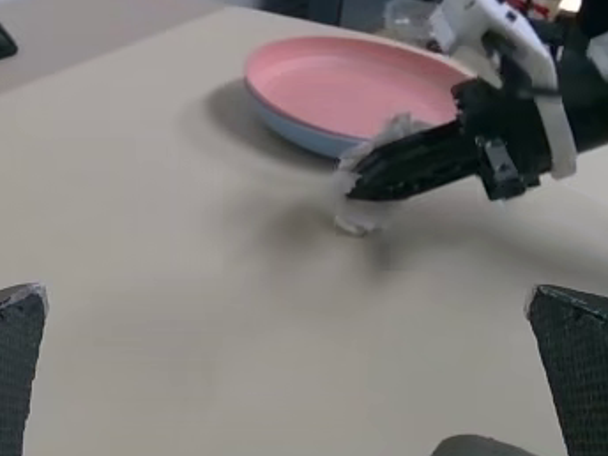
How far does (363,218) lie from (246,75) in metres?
0.17

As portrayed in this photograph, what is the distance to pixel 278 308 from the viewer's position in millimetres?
334

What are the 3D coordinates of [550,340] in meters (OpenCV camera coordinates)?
(0.033, 0.015, 0.099)

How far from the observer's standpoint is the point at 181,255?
36.1 cm

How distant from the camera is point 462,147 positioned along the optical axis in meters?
0.37

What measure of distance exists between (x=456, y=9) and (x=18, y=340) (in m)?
0.29

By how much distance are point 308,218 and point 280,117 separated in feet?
0.30

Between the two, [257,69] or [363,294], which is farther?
[257,69]

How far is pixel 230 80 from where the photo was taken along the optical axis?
0.59 m

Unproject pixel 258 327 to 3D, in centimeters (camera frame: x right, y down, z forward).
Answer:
(-2.1, 4.6, 31.8)

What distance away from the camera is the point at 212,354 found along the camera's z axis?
29.7 cm

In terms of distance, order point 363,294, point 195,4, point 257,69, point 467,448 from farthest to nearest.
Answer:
point 195,4 > point 257,69 > point 363,294 > point 467,448

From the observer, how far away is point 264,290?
344 mm

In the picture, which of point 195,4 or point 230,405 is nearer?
point 230,405

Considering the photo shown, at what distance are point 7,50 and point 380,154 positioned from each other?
37.6 centimetres

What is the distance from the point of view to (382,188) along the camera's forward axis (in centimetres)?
39.2

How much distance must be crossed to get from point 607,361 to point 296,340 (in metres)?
0.23

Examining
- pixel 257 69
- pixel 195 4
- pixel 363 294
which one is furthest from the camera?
pixel 195 4

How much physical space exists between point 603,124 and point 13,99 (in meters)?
0.40

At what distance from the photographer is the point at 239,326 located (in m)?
0.32

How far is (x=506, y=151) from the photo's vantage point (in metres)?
0.36

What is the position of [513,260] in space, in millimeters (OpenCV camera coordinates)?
(114, 19, 401)

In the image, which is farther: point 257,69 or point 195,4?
point 195,4
